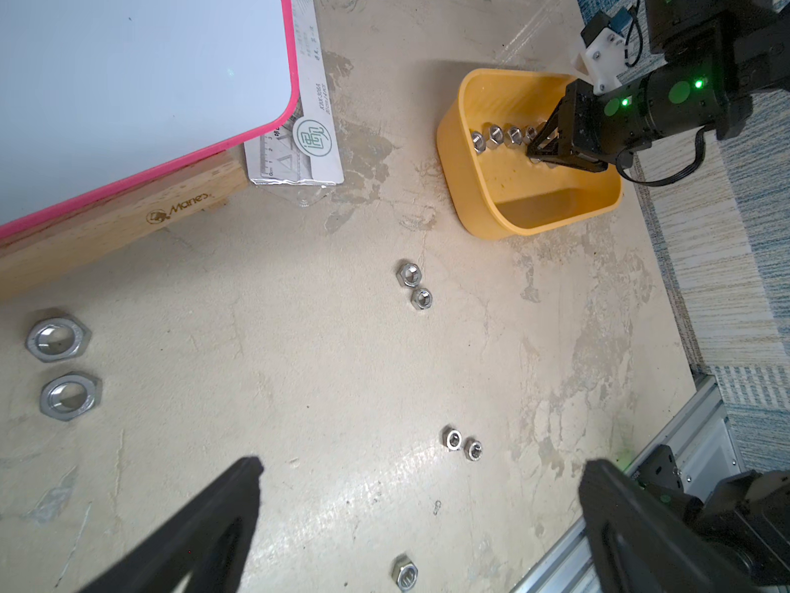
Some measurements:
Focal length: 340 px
[INFO] the end nut located at column 403, row 573 in-plane gripper correction: Left 0.8 inches and down 9.2 inches.
[INFO] sideways alignment to the shallow yellow-orange plastic tray located at column 513, row 196: Right 4.0 inches.
[INFO] the end nut located at column 403, row 573 forward separation from the gripper tips along the tool axis: 3.3 inches.
[INFO] the shallow yellow-orange plastic tray located at column 513, row 196 approach depth from the jaw tips: 13.8 inches.
